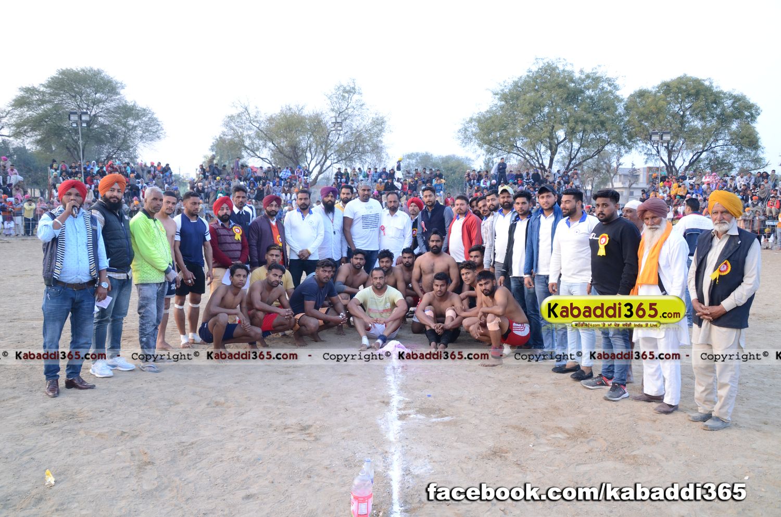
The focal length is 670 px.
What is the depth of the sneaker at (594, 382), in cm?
592.9
